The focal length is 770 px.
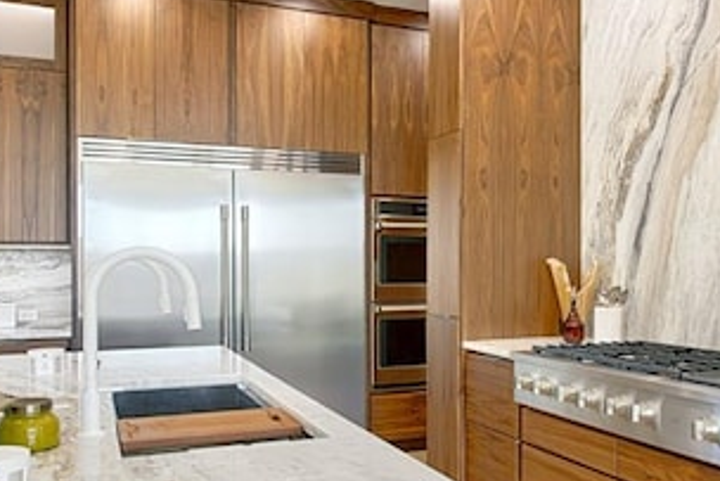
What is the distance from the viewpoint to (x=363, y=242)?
4.84 m

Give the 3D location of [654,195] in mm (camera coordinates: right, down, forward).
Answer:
(1318, -200, 3348)

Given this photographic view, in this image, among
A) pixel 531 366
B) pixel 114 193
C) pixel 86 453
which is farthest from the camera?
pixel 114 193

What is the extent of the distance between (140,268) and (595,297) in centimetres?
242

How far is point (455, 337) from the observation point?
145 inches

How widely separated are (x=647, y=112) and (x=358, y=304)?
2.13 m

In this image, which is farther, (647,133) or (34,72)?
(34,72)

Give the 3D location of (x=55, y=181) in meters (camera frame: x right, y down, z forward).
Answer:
(-1.70, -0.33, 4.51)

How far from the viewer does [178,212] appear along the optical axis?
442 cm

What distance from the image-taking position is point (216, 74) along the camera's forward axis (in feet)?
15.1

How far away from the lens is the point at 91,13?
4370mm

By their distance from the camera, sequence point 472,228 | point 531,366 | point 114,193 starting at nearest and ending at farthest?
point 531,366, point 472,228, point 114,193

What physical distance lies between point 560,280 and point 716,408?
158 centimetres

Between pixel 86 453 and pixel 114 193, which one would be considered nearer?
pixel 86 453

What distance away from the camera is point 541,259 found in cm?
378

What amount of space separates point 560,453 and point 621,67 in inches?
72.7

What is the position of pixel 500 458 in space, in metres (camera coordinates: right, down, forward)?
(0.63, 0.97, 3.34)

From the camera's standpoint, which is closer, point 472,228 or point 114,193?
point 472,228

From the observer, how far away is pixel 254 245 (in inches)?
180

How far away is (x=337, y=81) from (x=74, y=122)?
5.06ft

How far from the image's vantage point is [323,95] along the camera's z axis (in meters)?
4.82

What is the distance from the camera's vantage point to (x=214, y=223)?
4.50 m

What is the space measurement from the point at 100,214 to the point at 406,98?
2.01 meters
